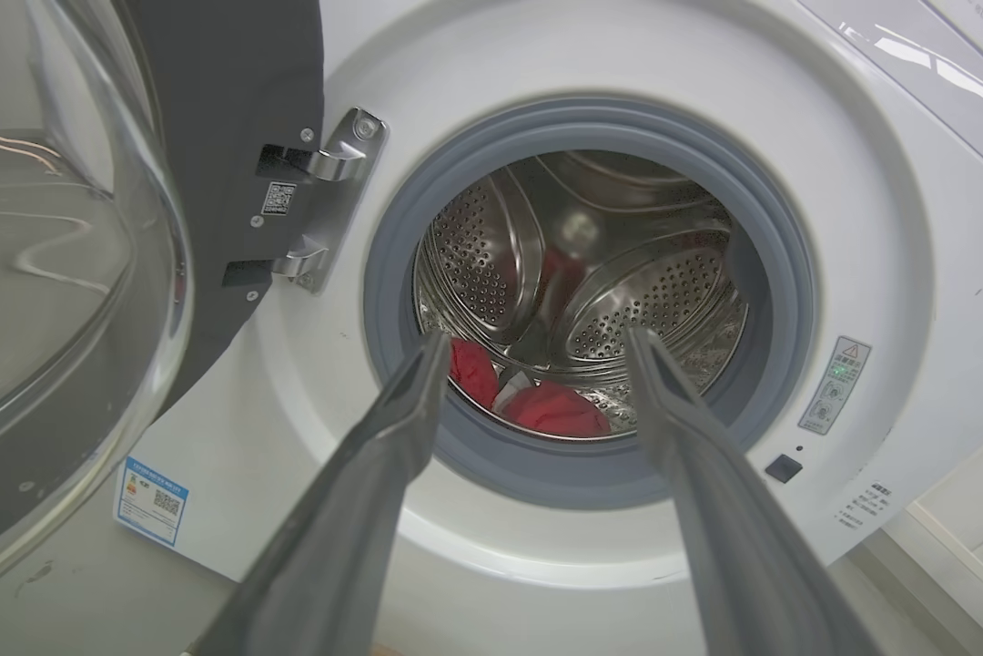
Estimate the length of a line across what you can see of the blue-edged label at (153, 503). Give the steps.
Physical span ≈ 6.6 cm
Opposite edges: (121, 487), (181, 517)
Apparent span = √((181 - 121)² + (517 - 487)²) = 67 px
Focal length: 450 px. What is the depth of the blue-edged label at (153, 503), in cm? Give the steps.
Distance = focal length × physical span / apparent span = 450 × 6.6 / 67 = 44.3 cm
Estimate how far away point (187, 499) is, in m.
0.43
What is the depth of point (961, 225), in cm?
27.2
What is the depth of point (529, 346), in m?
0.80
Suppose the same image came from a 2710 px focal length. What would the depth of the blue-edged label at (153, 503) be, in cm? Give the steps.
Distance = focal length × physical span / apparent span = 2710 × 6.6 / 67 = 267.0 cm
